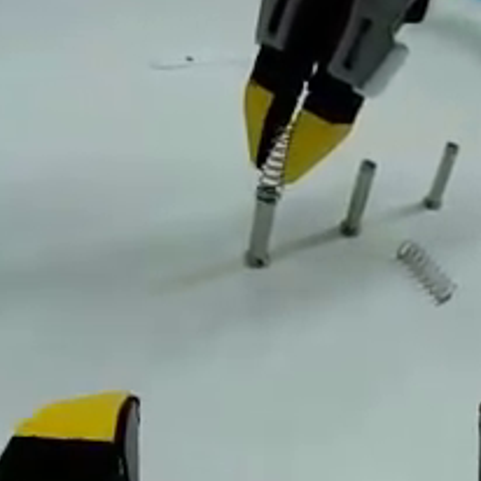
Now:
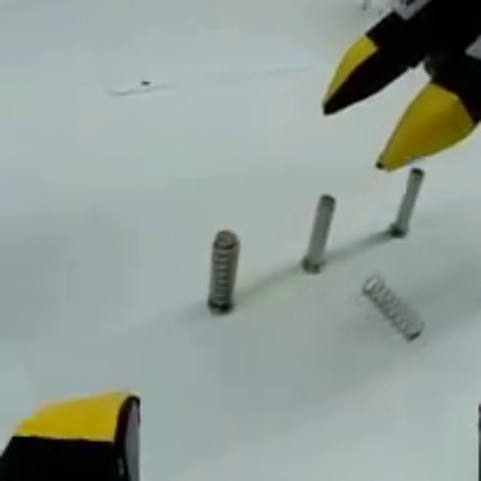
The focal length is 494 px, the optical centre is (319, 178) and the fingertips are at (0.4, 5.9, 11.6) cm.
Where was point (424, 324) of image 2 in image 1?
[455, 288]
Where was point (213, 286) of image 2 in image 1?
[252, 238]
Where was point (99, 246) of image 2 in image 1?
[135, 206]
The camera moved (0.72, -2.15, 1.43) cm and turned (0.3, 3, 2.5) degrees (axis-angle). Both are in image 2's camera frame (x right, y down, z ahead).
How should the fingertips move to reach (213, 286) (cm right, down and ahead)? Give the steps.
Same point in image 1: (252, 238)
Lens distortion: small
Without the rotation = (252, 238) rotated by (-0.3, -3, -2.5) degrees = (228, 245)
Parallax in y = 245 - 286 = -41 px
Pixels from centre = 245 - 178 = 67 px
Depth = (focal length × move down - pixels from centre × move ahead) / parallax = (494 × (-2.15) - 67 × 1.43) / (-41) = (-1062.1 - 95.81) / (-41) = -1157.91 / (-41) = 28.2 cm
Right of the camera ≈ -6.3 cm
Down from the camera ≈ 6.3 cm
Offset = (right, down, depth) - fingertips = (-6.3, 6.3, 28.2) - (0.4, 5.9, 11.6) = (-6.7, 0.4, 16.6) cm
Would closing now pinch that exact spot? no
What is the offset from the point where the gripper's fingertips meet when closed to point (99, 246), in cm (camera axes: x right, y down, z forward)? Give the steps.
Same point in image 1: (135, 206)
Lens distortion: too large to triangulate
Depth ≈ 32.5 cm
Right of the camera ≈ -15.7 cm
Down from the camera ≈ 4.8 cm
Offset = (right, down, depth) - fingertips = (-15.7, 4.8, 32.5) - (0.4, 5.9, 11.6) = (-16.1, -1.1, 20.9) cm
Would closing now pinch that exact spot? no
